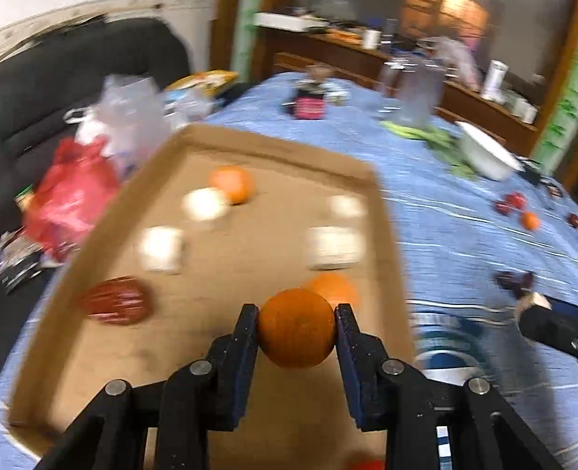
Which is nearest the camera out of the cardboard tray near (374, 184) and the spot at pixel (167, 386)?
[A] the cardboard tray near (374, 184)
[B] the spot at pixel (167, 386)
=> [B] the spot at pixel (167, 386)
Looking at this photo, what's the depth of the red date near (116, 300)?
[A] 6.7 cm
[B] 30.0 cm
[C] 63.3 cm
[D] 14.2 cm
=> [D] 14.2 cm
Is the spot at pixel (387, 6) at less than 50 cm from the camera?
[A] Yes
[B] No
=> [B] No
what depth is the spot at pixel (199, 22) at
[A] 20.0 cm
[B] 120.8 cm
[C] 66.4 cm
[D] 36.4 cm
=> [B] 120.8 cm
